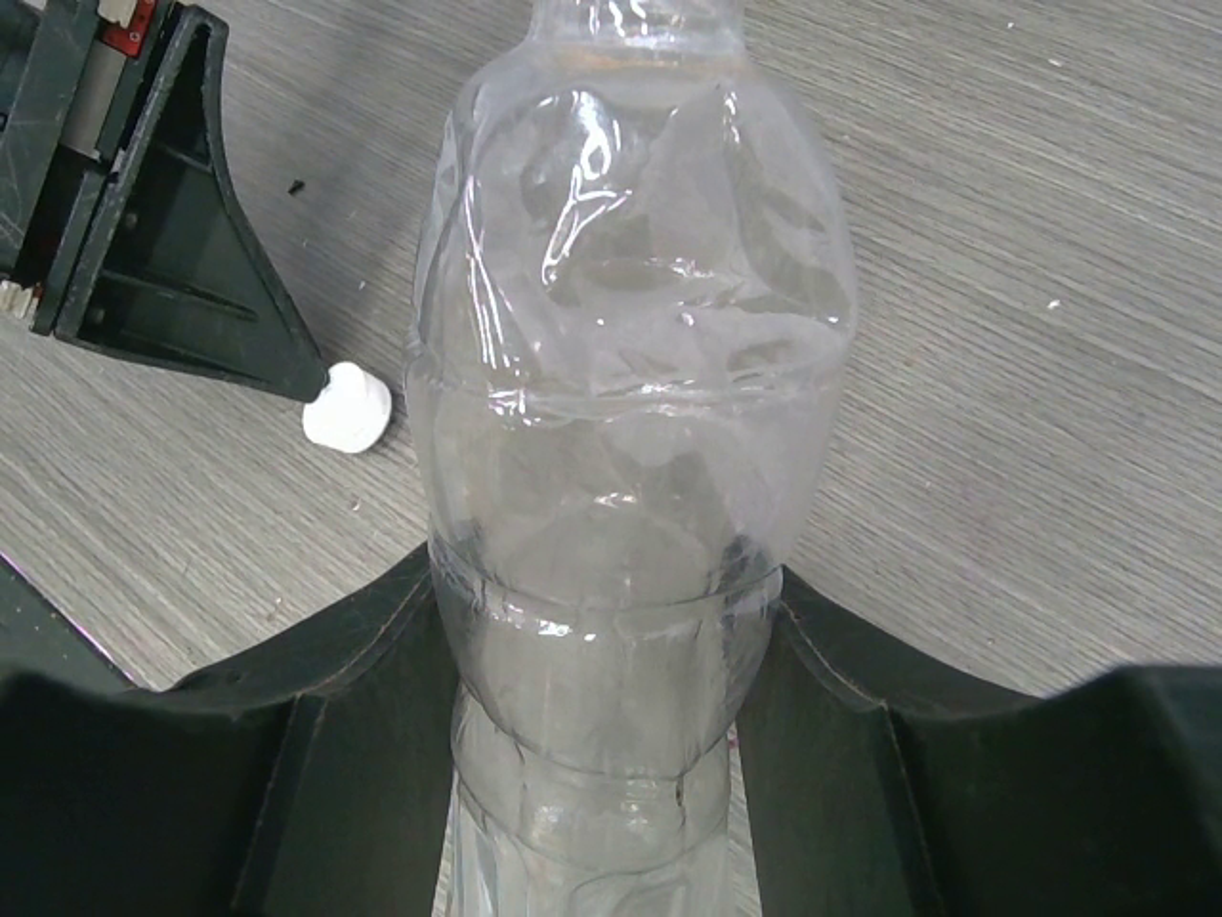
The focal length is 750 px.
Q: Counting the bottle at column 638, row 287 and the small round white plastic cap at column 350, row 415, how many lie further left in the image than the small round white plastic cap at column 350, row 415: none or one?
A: none
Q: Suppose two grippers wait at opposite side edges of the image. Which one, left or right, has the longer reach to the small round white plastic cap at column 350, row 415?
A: right
